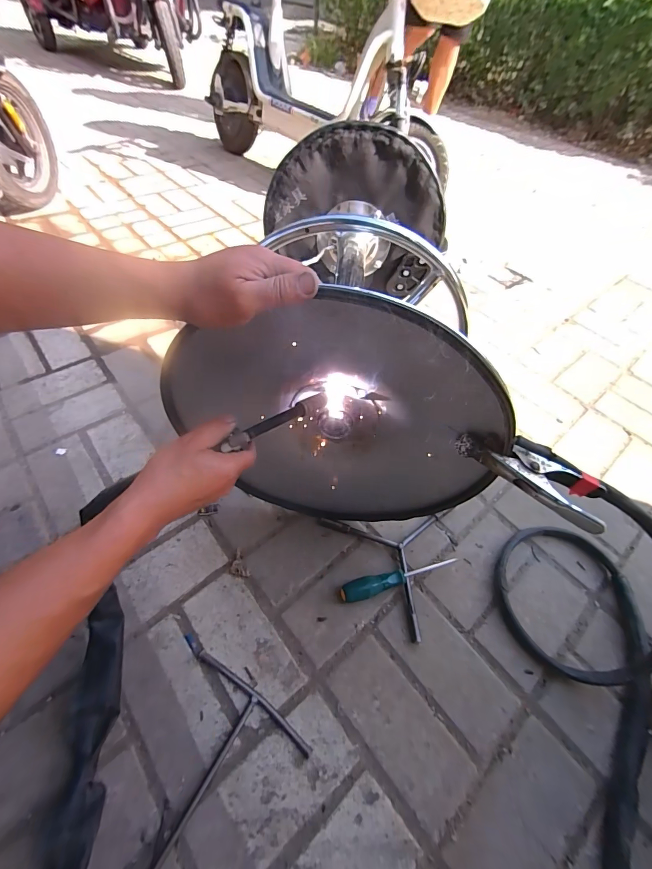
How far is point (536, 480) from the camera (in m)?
0.38
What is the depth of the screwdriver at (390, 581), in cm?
53.9
